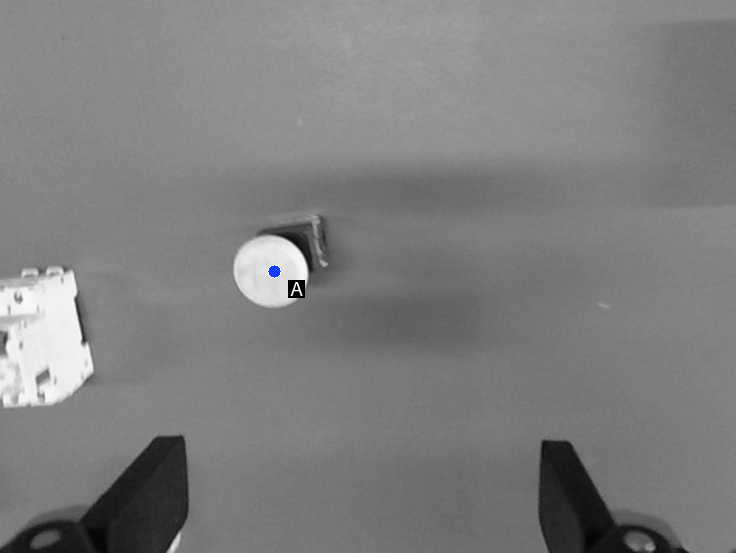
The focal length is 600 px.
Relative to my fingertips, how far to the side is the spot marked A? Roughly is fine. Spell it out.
Left: two inches
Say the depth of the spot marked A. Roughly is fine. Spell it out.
Thirteen inches
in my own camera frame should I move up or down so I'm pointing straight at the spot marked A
Up
